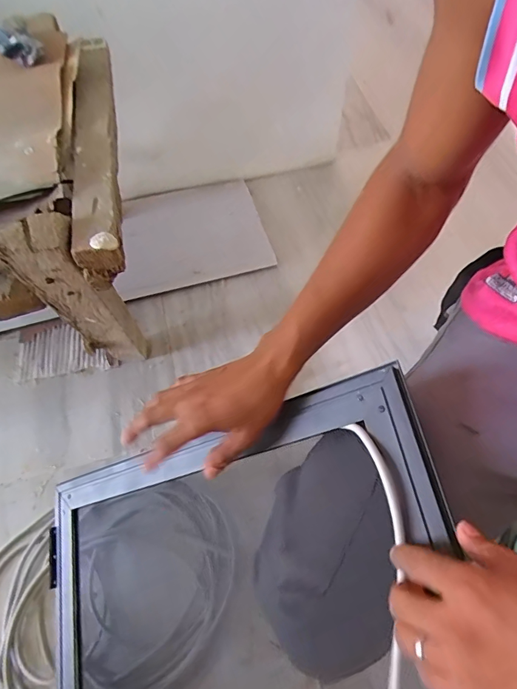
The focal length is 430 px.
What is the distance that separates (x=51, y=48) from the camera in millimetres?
493

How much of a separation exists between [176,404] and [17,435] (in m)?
0.436

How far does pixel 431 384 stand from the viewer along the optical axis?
410 millimetres

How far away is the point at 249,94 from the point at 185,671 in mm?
984

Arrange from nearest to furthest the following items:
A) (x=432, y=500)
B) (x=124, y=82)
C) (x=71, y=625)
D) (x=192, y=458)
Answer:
(x=432, y=500)
(x=192, y=458)
(x=71, y=625)
(x=124, y=82)

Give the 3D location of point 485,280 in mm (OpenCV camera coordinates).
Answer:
(234, -66, 439)

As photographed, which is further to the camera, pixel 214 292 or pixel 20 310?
pixel 214 292

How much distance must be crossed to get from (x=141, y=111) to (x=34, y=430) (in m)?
0.601

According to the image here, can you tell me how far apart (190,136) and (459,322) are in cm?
68.3

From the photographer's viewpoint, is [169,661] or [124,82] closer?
[169,661]

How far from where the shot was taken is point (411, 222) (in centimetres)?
38.5

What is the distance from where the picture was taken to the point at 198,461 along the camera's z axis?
0.458 metres

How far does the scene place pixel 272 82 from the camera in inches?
34.46

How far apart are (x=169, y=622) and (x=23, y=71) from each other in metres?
0.690

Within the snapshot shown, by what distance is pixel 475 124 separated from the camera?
295 mm

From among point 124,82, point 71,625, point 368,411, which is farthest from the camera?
point 124,82

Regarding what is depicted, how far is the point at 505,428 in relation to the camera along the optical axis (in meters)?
0.365

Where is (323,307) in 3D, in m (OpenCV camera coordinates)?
(0.061, -0.034, 0.399)

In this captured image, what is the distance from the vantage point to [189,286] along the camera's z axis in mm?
817

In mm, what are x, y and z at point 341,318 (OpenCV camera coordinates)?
(81, -25, 411)

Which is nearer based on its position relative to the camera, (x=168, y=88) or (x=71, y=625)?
(x=71, y=625)

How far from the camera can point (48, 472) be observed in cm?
66.5

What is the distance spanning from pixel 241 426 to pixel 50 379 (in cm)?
48.9
